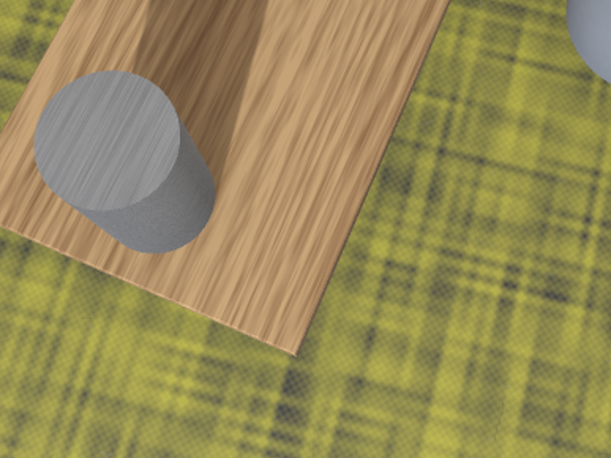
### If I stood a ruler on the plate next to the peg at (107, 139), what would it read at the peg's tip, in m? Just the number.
0.063

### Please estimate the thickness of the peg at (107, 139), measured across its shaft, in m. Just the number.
0.035

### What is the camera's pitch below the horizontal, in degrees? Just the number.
79

